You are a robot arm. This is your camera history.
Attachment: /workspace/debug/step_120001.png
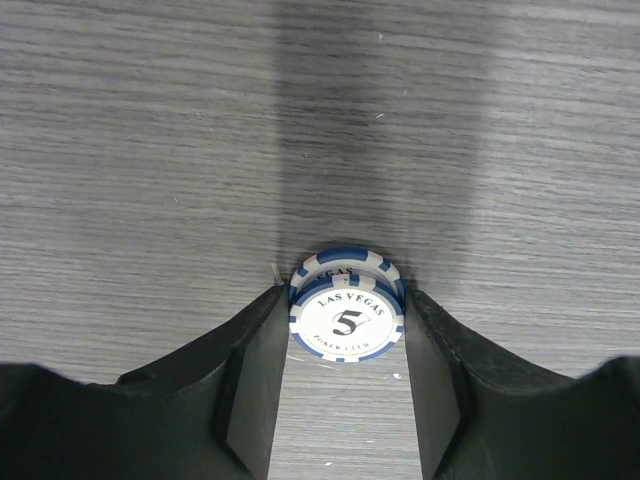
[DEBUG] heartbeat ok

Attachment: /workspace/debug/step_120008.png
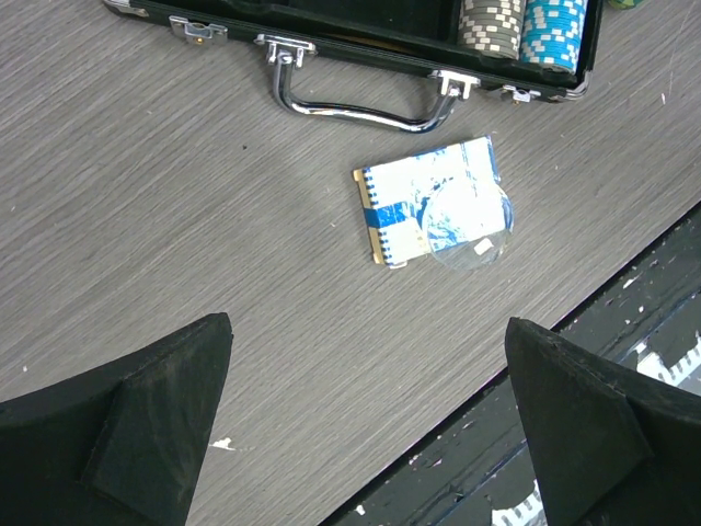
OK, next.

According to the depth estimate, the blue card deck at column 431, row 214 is 31 centimeters from the camera.
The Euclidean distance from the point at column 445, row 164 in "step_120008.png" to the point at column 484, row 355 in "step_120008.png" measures 15 centimeters.
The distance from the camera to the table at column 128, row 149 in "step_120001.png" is 12 centimeters.
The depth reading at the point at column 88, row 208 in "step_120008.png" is 28 centimeters.
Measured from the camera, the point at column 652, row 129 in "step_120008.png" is 37 centimeters away.
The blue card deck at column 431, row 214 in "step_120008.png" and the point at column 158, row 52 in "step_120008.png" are 19 centimeters apart.
